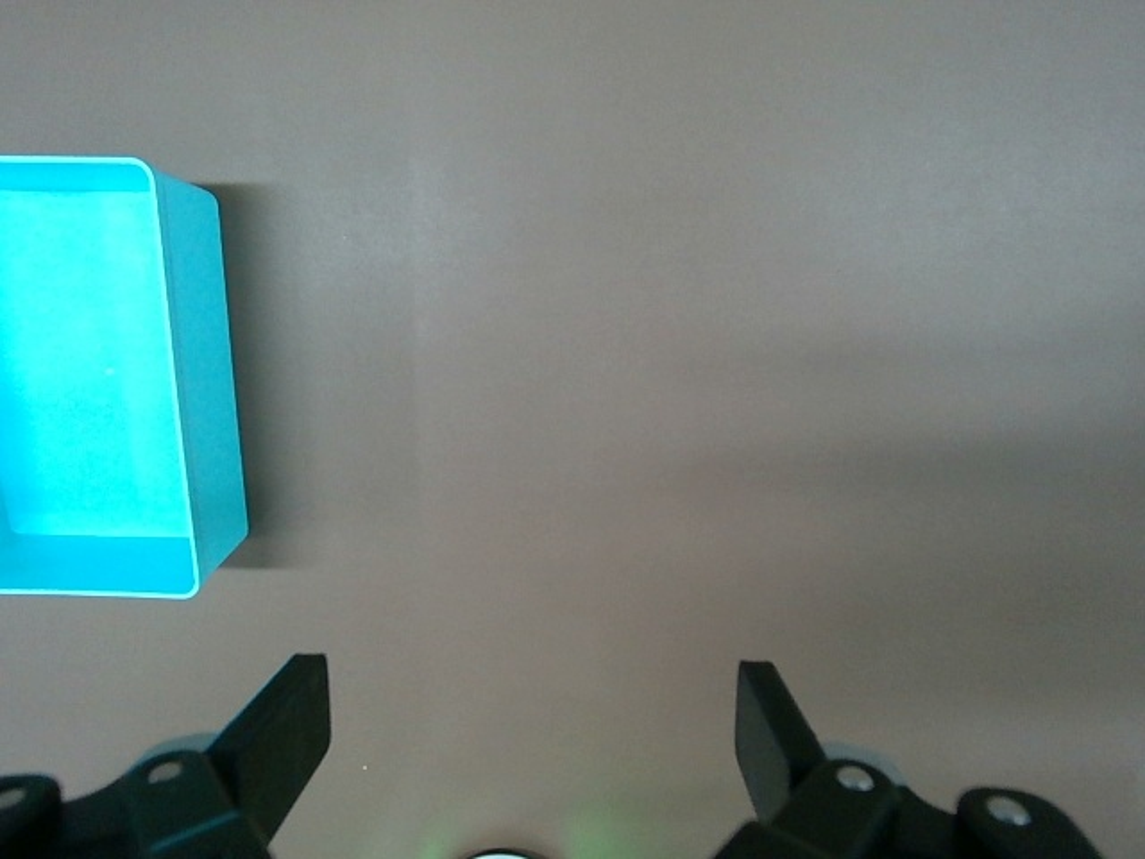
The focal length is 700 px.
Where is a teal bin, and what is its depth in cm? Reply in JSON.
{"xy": [120, 464], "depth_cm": 61.5}
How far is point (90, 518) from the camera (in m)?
0.63
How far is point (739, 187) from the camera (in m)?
0.55
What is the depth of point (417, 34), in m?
0.54
